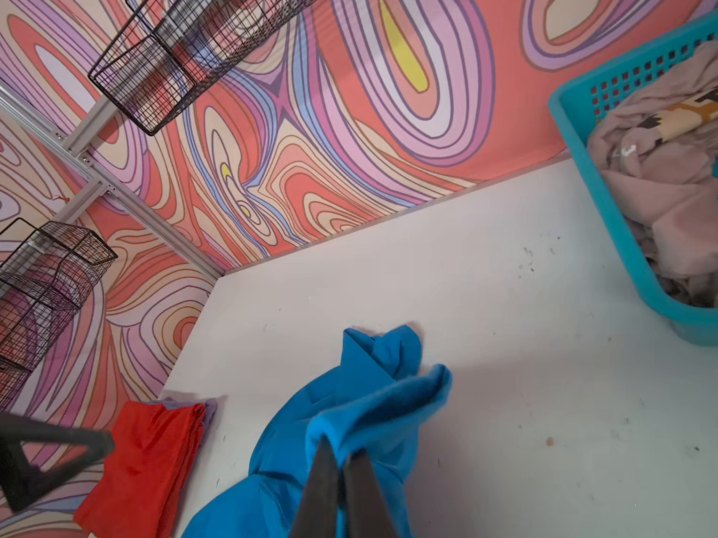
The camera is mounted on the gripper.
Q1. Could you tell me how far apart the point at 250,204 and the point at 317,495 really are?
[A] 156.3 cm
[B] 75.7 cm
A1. B

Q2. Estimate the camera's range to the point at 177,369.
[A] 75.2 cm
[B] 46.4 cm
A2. A

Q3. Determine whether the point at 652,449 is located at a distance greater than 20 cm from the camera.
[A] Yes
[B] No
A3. A

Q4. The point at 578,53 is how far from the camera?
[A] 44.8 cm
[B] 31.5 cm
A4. A

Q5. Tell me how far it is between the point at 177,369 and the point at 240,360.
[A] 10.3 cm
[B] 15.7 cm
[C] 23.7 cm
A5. C

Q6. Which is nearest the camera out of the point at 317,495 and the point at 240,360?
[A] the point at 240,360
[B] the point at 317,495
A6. B

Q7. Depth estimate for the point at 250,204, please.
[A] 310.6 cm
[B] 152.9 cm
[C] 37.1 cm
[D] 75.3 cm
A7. D

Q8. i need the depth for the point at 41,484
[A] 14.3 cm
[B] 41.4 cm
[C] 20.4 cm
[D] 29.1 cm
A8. C

